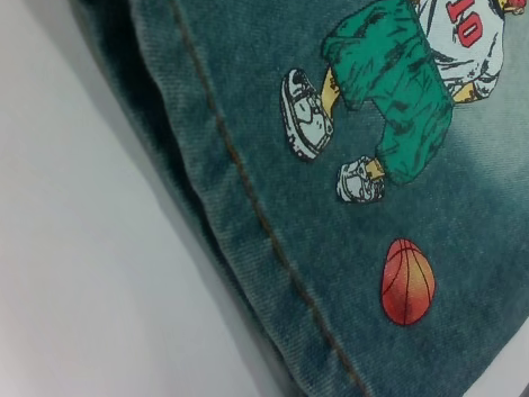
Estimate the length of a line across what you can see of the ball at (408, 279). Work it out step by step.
Physical span ≈ 2.5 cm
Endpoints: (408, 240), (408, 324)
Span in the image = 324 − 240 = 84 px
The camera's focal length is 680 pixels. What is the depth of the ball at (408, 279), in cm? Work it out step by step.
Depth = focal length × physical span ÷ span in the image = 680 × 2.5 ÷ 84 = 20.2 cm
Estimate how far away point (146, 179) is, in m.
0.15
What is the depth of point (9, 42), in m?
0.13
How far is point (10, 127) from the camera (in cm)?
13.0
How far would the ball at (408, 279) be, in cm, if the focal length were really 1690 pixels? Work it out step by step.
Depth = focal length × physical span ÷ span in the image = 1690 × 2.5 ÷ 84 = 50.3 cm
